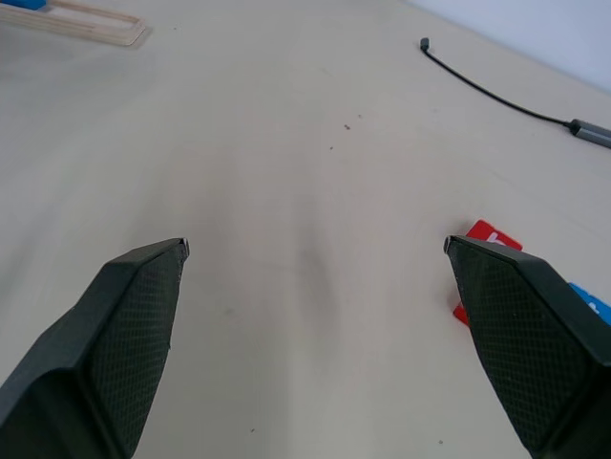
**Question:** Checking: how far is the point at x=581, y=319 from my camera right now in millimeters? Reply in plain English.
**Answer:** About 61 mm.

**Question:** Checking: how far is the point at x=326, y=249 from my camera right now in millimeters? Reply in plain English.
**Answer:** About 210 mm.

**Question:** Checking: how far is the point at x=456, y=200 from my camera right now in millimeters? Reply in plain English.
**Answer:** About 260 mm.

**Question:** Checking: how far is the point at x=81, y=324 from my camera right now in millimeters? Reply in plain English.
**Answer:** About 60 mm.

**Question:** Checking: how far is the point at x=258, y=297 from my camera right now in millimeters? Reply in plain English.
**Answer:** About 181 mm.

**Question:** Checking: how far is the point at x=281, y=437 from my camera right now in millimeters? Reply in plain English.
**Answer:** About 141 mm.

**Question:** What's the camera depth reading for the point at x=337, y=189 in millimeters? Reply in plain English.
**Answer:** Roughly 247 mm.

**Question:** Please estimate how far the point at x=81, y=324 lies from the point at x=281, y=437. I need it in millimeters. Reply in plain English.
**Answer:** Around 106 mm, point to point.

